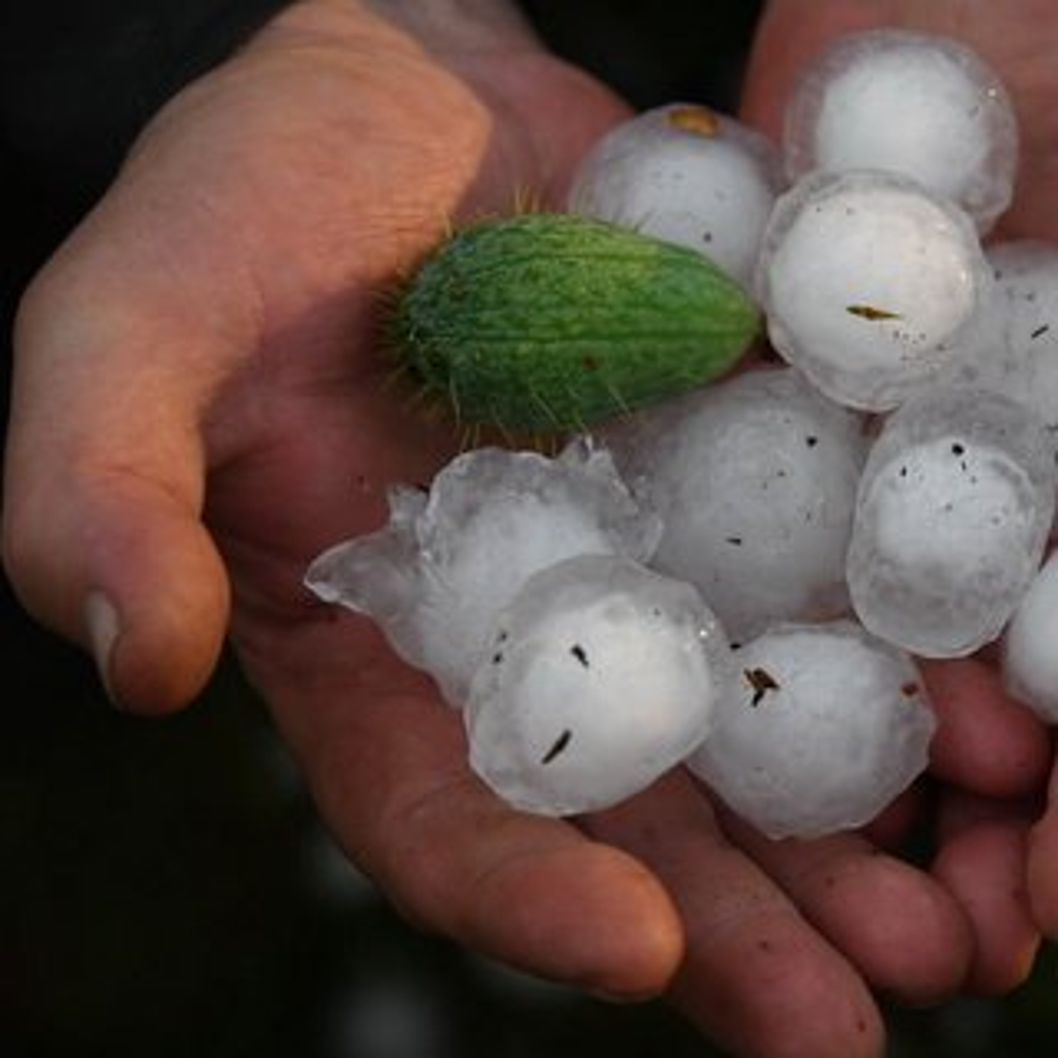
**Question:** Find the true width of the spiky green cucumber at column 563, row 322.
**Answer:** 1.0 inches

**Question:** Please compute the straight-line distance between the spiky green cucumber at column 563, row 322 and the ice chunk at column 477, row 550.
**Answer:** 1.2 inches

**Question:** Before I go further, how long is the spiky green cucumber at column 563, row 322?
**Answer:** 1.7 inches

